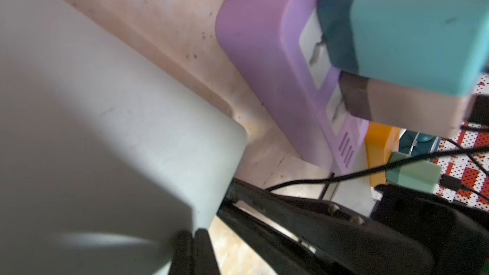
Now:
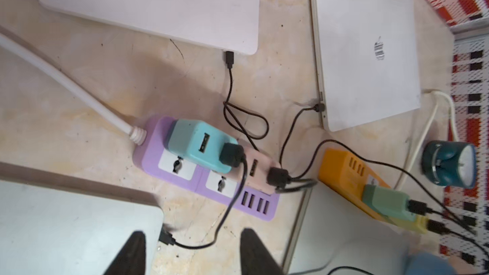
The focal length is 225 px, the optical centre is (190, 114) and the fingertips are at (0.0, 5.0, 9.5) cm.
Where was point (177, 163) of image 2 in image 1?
[315, 49]
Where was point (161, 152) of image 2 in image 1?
[304, 21]
